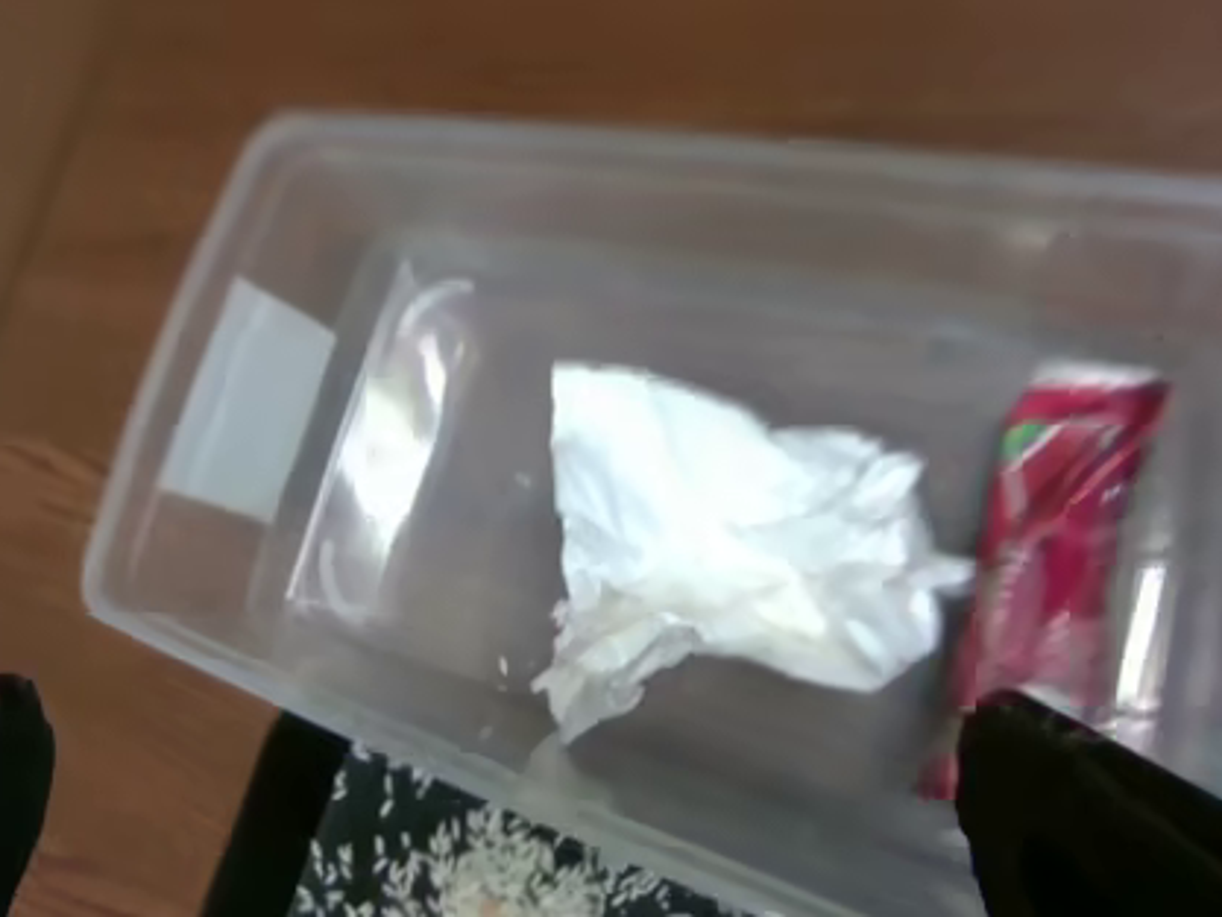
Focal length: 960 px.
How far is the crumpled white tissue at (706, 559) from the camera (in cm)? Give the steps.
Actual span ~ 12.2 cm
Edges: (562, 551), (972, 575)
Span in the image = sqrt((972 - 562)**2 + (575 - 551)**2) = 411 px
Distance = focal length * actual span / span in the image = 960 * 12.2 / 411 = 28.5 cm
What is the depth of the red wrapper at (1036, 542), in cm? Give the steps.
Actual span ~ 3.5 cm
Edges: (987, 533), (1113, 557)
Span in the image = sqrt((1113 - 987)**2 + (557 - 533)**2) = 128 px
Distance = focal length * actual span / span in the image = 960 * 3.5 / 128 = 26.2 cm
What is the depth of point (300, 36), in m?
0.511
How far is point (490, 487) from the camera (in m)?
0.378
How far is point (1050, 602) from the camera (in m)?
0.275
